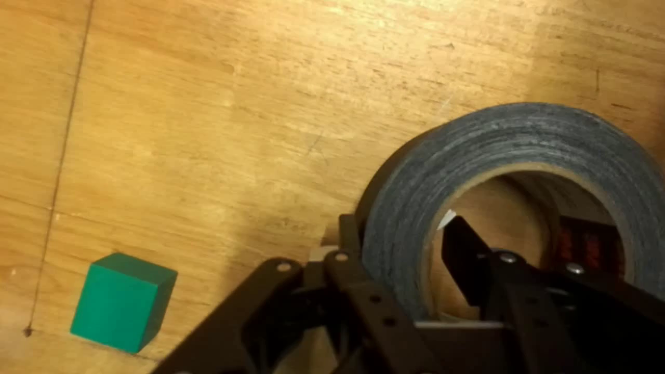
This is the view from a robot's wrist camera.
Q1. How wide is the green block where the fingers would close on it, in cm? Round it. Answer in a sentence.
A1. The green block is approximately 4 cm in width.

